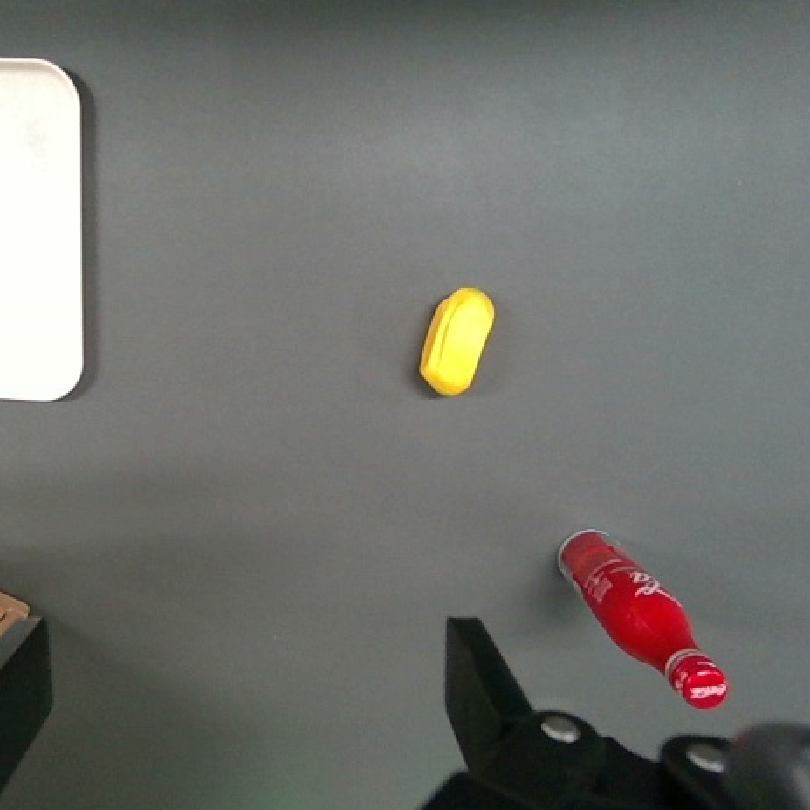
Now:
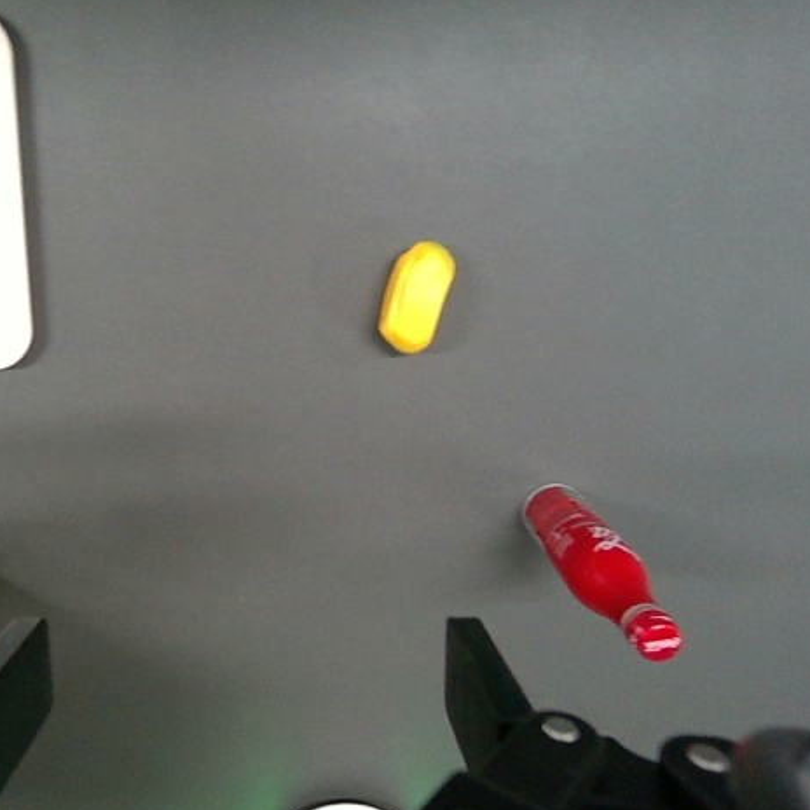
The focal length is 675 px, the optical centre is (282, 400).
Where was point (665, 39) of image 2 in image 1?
[699, 102]
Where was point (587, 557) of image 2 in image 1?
[627, 602]
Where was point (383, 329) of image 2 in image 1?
[424, 371]
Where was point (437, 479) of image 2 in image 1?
[473, 521]
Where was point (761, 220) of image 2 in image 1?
[796, 274]
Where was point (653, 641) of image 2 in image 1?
[699, 687]
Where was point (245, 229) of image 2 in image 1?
[292, 272]
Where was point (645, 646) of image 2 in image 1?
[690, 693]
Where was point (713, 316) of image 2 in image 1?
[749, 366]
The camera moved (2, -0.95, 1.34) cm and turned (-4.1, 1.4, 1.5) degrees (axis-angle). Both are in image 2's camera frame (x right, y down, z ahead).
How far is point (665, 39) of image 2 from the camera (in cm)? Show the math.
Match in image 1: (699, 102)
Lens distortion: small
Without the rotation = (699, 102) rotated by (4.1, -1.4, -1.5) degrees = (682, 36)
Shift in x = 682 − 665 = 17 px
Pixels from centre = 682 − 282 = 400 px
Depth = (focal length × move right − pixels from centre × move ahead) / shift = (675 × 2 − 400 × 1.34) / 17 = (1350 − 536) / 17 = 814 / 17 = 47.9 cm
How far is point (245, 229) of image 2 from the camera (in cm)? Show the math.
Match in image 1: (292, 272)
Lens distortion: small
Without the rotation = (292, 272) rotated by (4.1, -1.4, -1.5) degrees = (271, 221)
Shift in x = 271 − 245 = 26 px
Pixels from centre = 271 − 282 = -11 px
Depth = (focal length × move right − pixels from centre × move ahead) / shift = (675 × 2 − (-11) × 1.34) / 26 = (1350 − (-14.74)) / 26 = 1364.74 / 26 = 52.5 cm
